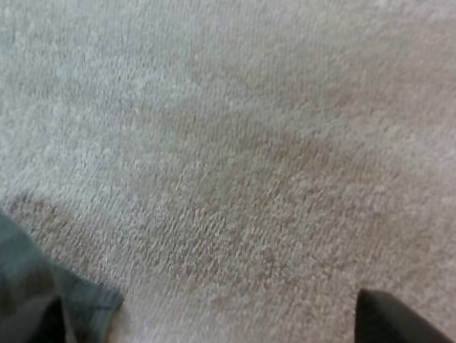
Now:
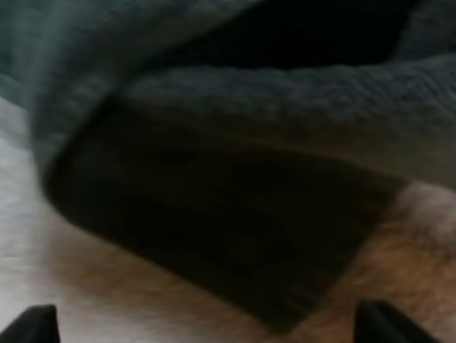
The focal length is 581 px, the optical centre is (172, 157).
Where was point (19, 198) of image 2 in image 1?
out of view
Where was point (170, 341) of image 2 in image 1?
out of view
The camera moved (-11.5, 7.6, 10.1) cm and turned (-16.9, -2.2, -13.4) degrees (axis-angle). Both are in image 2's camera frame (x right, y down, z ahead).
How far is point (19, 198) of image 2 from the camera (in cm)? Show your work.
Match in image 1: out of view, so can't triangulate
Depth by eye ≈ 22.9 cm
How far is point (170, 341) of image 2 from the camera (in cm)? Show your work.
Match in image 1: out of view, so can't triangulate
Depth by eye ≈ 23.3 cm
